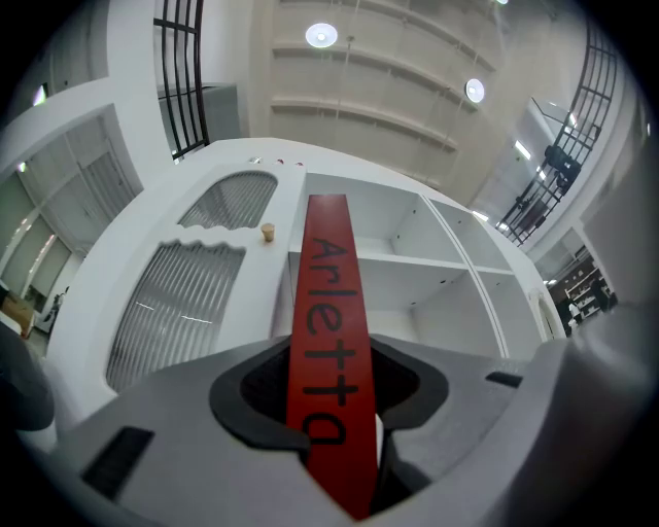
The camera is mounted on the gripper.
how far is the spot at pixel (291, 235) from the spot at pixel (345, 308) in real life
=> 189 mm.
Could you estimate how far the spot at pixel (291, 235) is from the camera?
=> 254 mm.
Checking: how far is the spot at pixel (293, 124) from my camera right now?
=> 3014 mm.
I'm trying to tell which is farther from the camera, the spot at pixel (343, 147) or the spot at pixel (285, 221).
=> The spot at pixel (343, 147).
